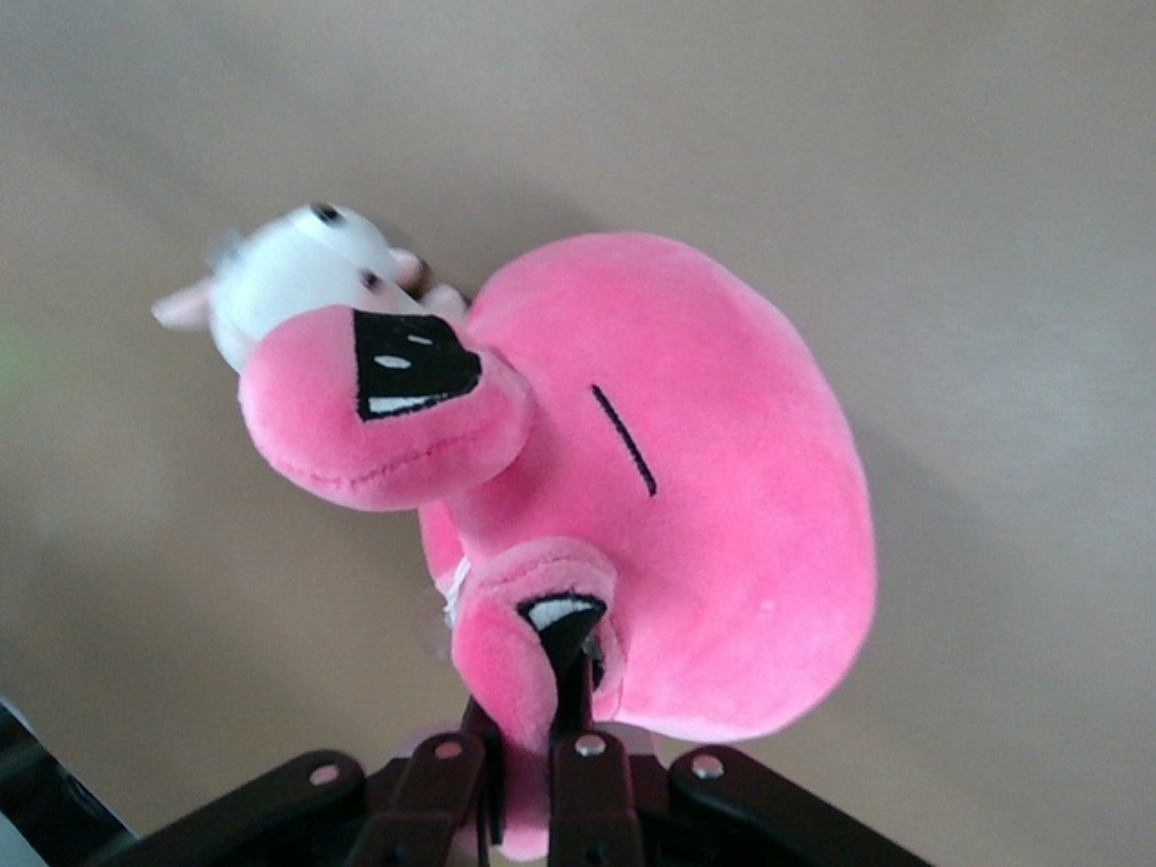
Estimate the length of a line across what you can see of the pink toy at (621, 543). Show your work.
True span ≈ 13.5 cm
Edges: (475, 305), (740, 737)
Span in pixels = √((740 − 475)² + (737 − 305)²) = 507 px
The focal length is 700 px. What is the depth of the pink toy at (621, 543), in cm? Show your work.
Distance from the camera = focal length × true span / span in pixels = 700 × 13.5 / 507 = 18.6 cm
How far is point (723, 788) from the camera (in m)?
0.104
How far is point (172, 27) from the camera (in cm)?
53.5
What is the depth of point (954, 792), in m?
0.477
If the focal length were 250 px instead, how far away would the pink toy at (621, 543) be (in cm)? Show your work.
Distance from the camera = focal length × true span / span in pixels = 250 × 13.5 / 507 = 6.7 cm
